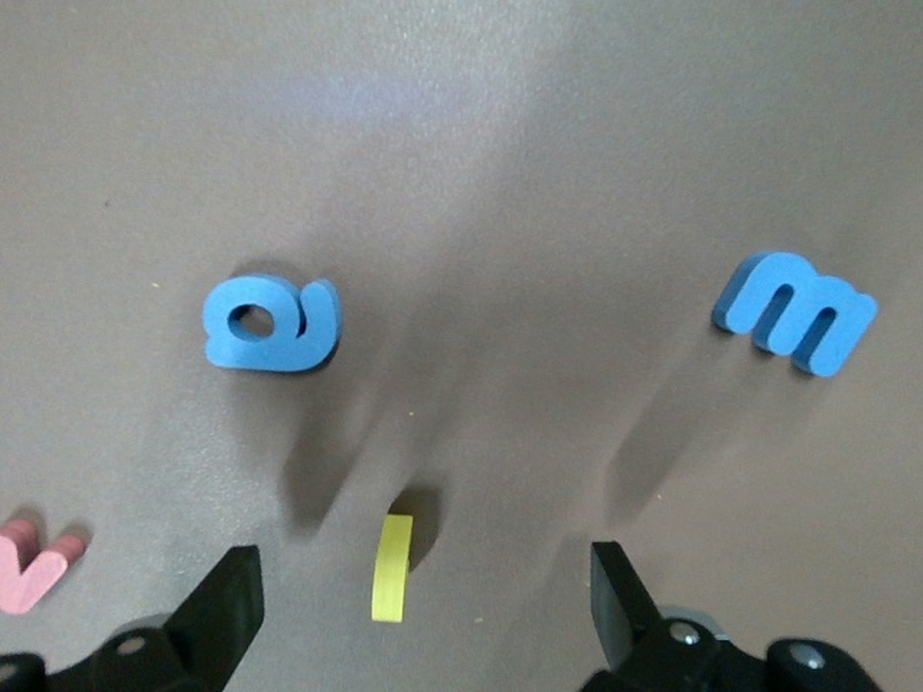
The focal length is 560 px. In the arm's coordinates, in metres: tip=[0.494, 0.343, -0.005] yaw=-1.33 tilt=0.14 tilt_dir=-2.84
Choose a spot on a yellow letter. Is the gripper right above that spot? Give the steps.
Yellow letter: pixel (391, 565)
Where the gripper would land: (428, 549)
Gap right in the picture ≈ -0.008 m
Gap up in the picture ≈ 0.010 m, after correcting for the viewing angle (in raw pixels, the point is below the landing spot)
Picture right, in the arm's axes = (cos(yaw), sin(yaw)) = (cos(-1.33), sin(-1.33)) = (0.238, -0.971)
Picture up, in the arm's axes = (-sin(yaw), cos(yaw)) = (0.971, 0.238)
Move = gap right × picture right + gap up × picture up = -0.008 × (0.238, -0.971) + 0.010 × (0.971, 0.238) = (0.008, 0.010) m
Target = tip + move = (0.494, 0.343) + (0.008, 0.010) = (0.502, 0.353) m
Length of the move = √(0.008² + 0.010²) = 0.013 m
Lined up (within 0.02 m)? 0.013 < 0.02, so yes
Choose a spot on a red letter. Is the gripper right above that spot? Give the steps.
Red letter: pixel (31, 565)
Where the gripper would land: (428, 549)
Gap right in the picture ≈ -0.109 m
Gap up in the picture ≈ 0.003 m
Picture right, in the arm's axes = (cos(yaw), sin(yaw)) = (cos(-1.33), sin(-1.33)) = (0.238, -0.971)
Picture up, in the arm's axes = (-sin(yaw), cos(yaw)) = (0.971, 0.238)
Move = gap right × picture right + gap up × picture up = -0.109 × (0.238, -0.971) + 0.003 × (0.971, 0.238) = (-0.023, 0.107) m
Target = tip + move = (0.494, 0.343) + (-0.023, 0.107) = (0.471, 0.450) m
Length of the move = √((-0.023)² + 0.107²) = 0.109 m
Lined up (within 0.02 m)? 0.109 ≥ 0.02, so no
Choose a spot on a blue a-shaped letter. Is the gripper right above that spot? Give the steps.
Blue a-shaped letter: pixel (270, 323)
Where the gripper would land: (428, 549)
Gap right in the picture ≈ -0.039 m
Gap up in the picture ≈ 0.069 m
Picture right, in the arm's axes = (cos(yaw), sin(yaw)) = (cos(-1.33), sin(-1.33)) = (0.238, -0.971)
Picture up, in the arm's axes = (-sin(yaw), cos(yaw)) = (0.971, 0.238)
Move = gap right × picture right + gap up × picture up = -0.039 × (0.238, -0.971) + 0.069 × (0.971, 0.238) = (0.058, 0.054) m
Target = tip + move = (0.494, 0.343) + (0.058, 0.054) = (0.552, 0.397) m
Length of the move = √(0.058² + 0.054²) = 0.079 m
Lined up (within 0.02 m)? 0.079 ≥ 0.02, so no
